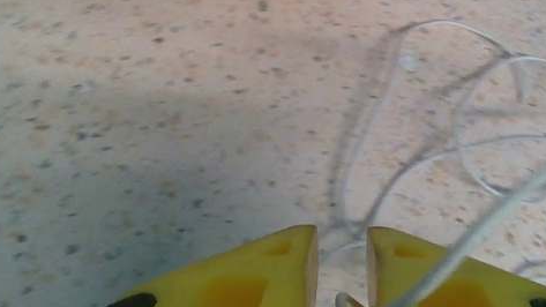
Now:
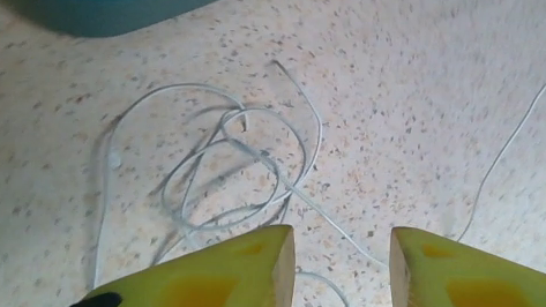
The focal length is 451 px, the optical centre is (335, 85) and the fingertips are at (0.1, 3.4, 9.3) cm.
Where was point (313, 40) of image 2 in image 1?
out of view
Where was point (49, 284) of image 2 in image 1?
[318, 140]
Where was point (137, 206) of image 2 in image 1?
[416, 116]
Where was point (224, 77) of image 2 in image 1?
[524, 46]
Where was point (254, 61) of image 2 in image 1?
out of view
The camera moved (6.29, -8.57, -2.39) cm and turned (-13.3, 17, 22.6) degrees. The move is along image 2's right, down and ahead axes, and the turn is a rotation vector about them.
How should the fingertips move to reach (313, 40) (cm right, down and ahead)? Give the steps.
Match in image 1: out of view, so can't triangulate
Depth ≈ 27.7 cm
Right of the camera = (x - centre x) * depth / focal length = (313 - 335) * 27.7 / 451 = -1.4 cm
Down from the camera = (y - centre y) * depth / focal length = (40 - 85) * 27.7 / 451 = -2.8 cm
Offset = (right, down, depth) - fingertips = (-1.4, -2.8, 27.7) - (0.1, 3.4, 9.3) = (-1.5, -6.2, 18.4) cm
Between the fingers? no
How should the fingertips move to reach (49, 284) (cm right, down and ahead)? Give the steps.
Match in image 1: (318, 140)
Lens distortion: small
Corrected for the turn = (318, 140) rotated by (13.3, -17, -22.6) degrees = (185, 67)
Shift in y = 67 - 284 = -217 px
Pixels from centre = 67 - 85 = -18 px
Depth = (focal length * move down - pixels from centre * move ahead) / shift = (451 * (-8.57) - (-18) * (-2.39)) / (-217) = (-3865.07 - 43.02) / (-217) = -3908.09 / (-217) = 18.0 cm
Right of the camera ≈ -11.6 cm
Down from the camera ≈ 8.0 cm
Offset = (right, down, depth) - fingertips = (-11.6, 8.0, 18.0) - (0.1, 3.4, 9.3) = (-11.7, 4.6, 8.7) cm
Between the fingers? no
